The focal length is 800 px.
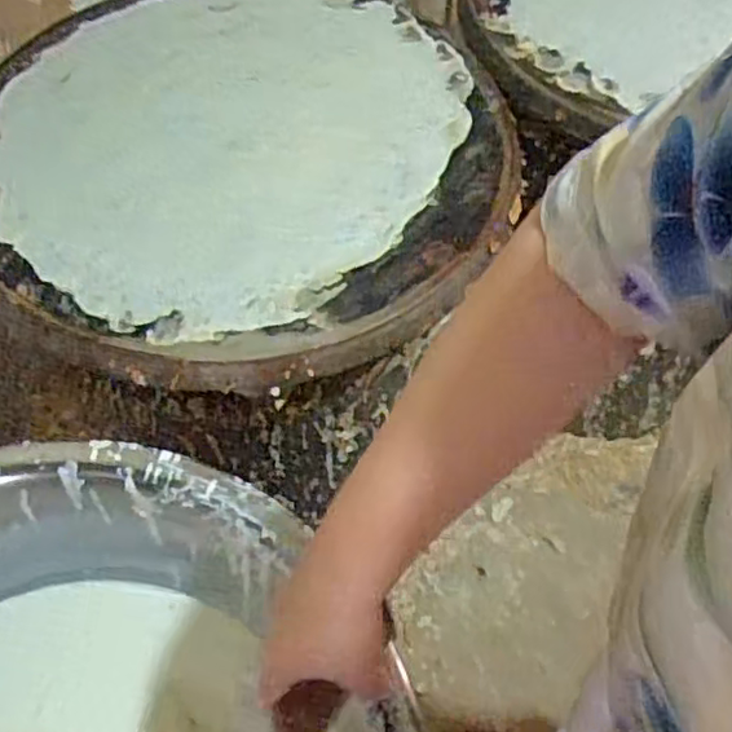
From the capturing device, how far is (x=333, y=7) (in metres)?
0.954

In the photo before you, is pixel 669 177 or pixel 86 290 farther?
pixel 86 290

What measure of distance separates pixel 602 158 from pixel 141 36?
2.155 feet

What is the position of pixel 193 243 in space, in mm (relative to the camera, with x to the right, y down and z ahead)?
(-159, -113, 743)

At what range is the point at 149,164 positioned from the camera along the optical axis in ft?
2.585

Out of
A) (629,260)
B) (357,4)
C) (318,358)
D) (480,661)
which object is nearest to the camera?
(629,260)

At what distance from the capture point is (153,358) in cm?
69.5

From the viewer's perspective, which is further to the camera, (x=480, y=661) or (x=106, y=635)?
(x=480, y=661)

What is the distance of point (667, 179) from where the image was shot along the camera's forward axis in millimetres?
302

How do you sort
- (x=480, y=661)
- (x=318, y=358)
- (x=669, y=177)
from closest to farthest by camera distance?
1. (x=669, y=177)
2. (x=318, y=358)
3. (x=480, y=661)

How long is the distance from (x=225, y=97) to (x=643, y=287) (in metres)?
0.613

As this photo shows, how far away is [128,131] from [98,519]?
1.235 feet

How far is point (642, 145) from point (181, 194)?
53.6cm

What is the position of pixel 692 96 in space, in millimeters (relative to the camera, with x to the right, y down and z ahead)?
(125, -103, 306)

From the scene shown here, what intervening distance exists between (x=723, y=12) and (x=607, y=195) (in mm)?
1204

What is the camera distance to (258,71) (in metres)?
0.863

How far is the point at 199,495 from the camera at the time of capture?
64.6cm

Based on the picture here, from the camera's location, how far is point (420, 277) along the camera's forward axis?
75.3cm

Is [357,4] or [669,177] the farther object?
[357,4]

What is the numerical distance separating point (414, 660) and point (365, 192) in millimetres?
835

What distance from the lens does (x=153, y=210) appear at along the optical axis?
76.3cm

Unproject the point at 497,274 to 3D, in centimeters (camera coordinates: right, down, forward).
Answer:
(6.4, -4.4, 39.1)

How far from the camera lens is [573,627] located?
1.350 metres
